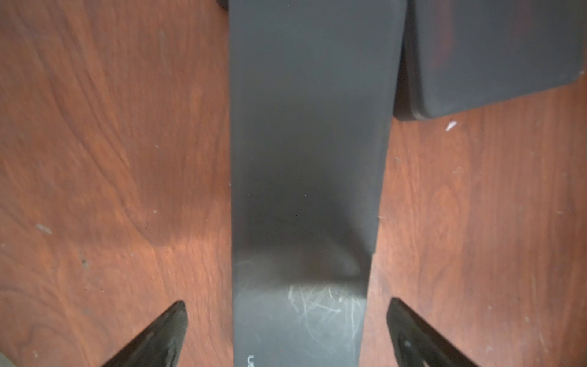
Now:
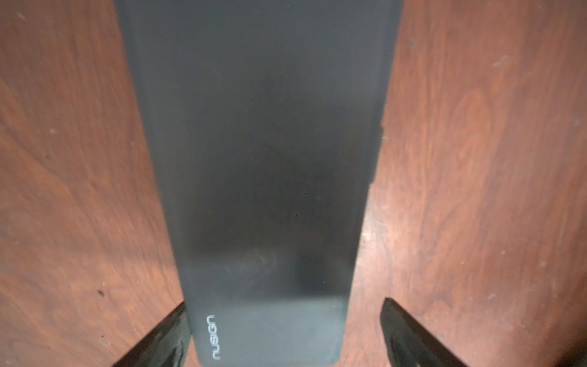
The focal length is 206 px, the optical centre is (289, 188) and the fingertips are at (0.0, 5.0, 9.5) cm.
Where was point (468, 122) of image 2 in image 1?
[442, 207]
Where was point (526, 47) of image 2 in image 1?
[472, 162]
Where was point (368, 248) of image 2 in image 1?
[376, 302]
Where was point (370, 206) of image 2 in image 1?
[375, 267]
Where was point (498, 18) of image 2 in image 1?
[450, 146]
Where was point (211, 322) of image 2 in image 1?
[251, 361]
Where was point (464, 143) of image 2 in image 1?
[441, 221]
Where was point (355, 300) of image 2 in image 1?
[368, 350]
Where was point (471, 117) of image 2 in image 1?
[444, 204]
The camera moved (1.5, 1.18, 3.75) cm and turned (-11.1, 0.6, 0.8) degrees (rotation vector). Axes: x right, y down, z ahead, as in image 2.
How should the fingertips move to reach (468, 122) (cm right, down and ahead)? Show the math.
Match in image 1: (442, 207)
Lens distortion: small, but non-square pixels can throw off triangulation
Depth by eye: about 9.0 cm
Right of the camera: about 7.8 cm
Down from the camera: about -2.7 cm
Offset = (right, down, depth) - fingertips = (7.8, -2.7, 9.0) - (0.0, 5.0, 9.5) = (7.8, -7.7, -0.5) cm
Would the fingertips close on that exact spot? no
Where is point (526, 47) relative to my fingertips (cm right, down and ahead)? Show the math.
Match in image 1: (472, 162)
Lens distortion: small, but non-square pixels can throw off triangulation
Depth by eye: about 8.0 cm
Right of the camera: about 9.3 cm
Down from the camera: about -5.1 cm
Offset = (right, down, depth) - fingertips = (9.3, -5.1, 8.0) - (0.0, 5.0, 9.5) = (9.3, -10.1, -1.5) cm
Would the fingertips close on that exact spot? no
